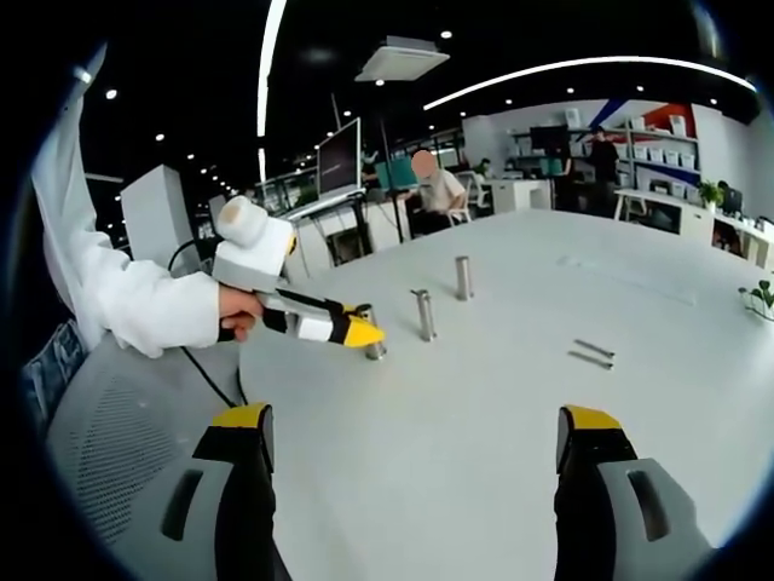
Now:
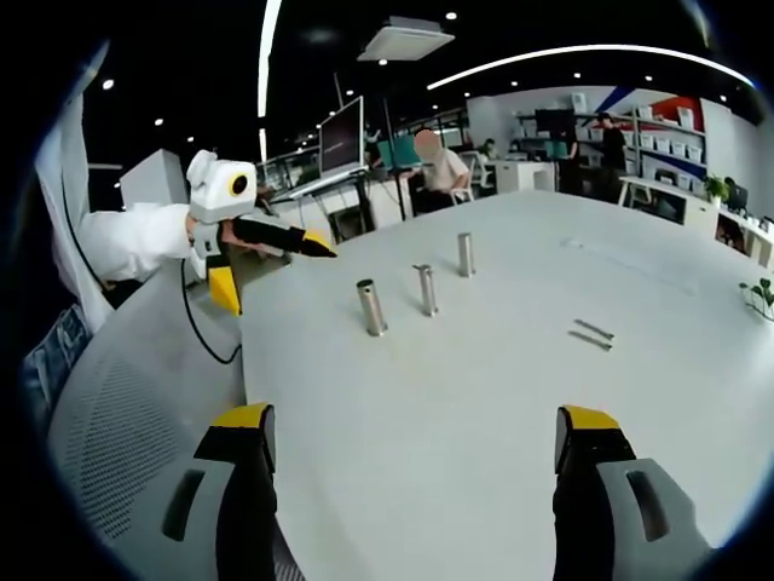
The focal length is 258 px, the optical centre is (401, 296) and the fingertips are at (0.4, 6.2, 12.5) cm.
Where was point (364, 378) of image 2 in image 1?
[363, 402]
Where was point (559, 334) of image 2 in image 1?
[558, 355]
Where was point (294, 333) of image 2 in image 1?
[292, 356]
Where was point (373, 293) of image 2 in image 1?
[371, 318]
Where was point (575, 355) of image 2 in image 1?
[575, 374]
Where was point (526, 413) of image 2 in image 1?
[526, 432]
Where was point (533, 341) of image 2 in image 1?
[533, 363]
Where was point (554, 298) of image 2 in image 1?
[552, 319]
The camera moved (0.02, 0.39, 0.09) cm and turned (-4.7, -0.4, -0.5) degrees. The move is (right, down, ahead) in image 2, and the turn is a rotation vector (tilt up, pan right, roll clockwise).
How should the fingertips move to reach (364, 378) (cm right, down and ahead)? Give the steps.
Match in image 1: (363, 402)
Lens distortion: small
Corrected for the turn = (363, 402) rotated by (4.7, 0.4, 0.5) degrees = (365, 378)
Shift in x = 365 - 364 = 1 px, too small to triangulate
Estimated depth ≈ 23.8 cm
Right of the camera ≈ -3.5 cm
Down from the camera ≈ 7.8 cm
From the fingertips = (right, down, depth) - fingertips = (-3.5, 7.8, 23.8) - (0.4, 6.2, 12.5) = (-3.9, 1.6, 11.3) cm
Would the fingertips close on that exact spot? no
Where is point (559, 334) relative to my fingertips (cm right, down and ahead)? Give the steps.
Match in image 1: (558, 355)
Lens distortion: too large to triangulate
Estimated depth ≈ 23.5 cm
Right of the camera ≈ 16.7 cm
Down from the camera ≈ 4.0 cm
From the fingertips = (right, down, depth) - fingertips = (16.7, 4.0, 23.5) - (0.4, 6.2, 12.5) = (16.3, -2.2, 11.0) cm
Would the fingertips close on that exact spot? no
